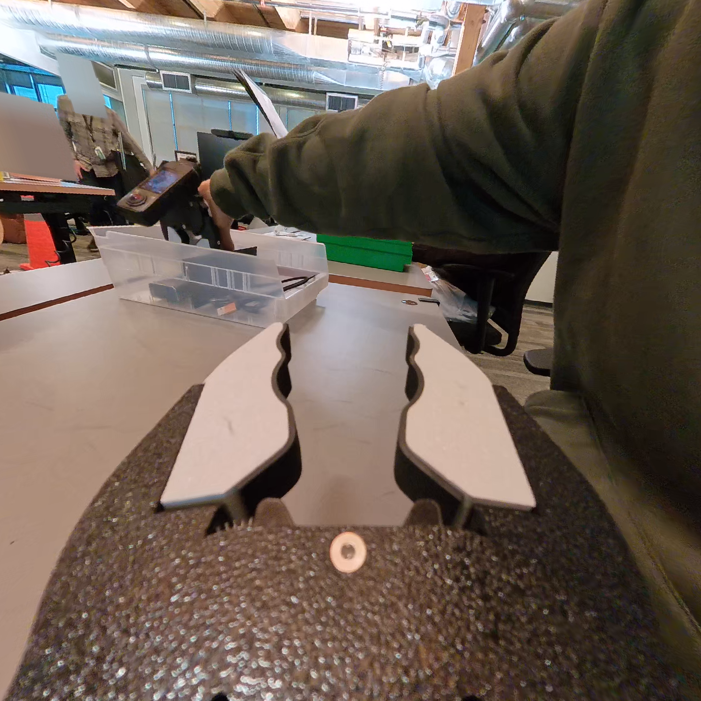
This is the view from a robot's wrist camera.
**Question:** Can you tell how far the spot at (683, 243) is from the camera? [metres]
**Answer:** 0.155 metres

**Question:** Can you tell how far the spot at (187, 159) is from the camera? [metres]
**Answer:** 0.417 metres

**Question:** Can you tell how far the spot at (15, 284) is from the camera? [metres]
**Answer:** 0.458 metres

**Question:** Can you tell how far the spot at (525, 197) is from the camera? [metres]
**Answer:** 0.279 metres

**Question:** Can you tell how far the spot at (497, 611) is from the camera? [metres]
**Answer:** 0.043 metres

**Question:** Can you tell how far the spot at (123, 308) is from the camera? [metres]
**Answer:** 0.428 metres

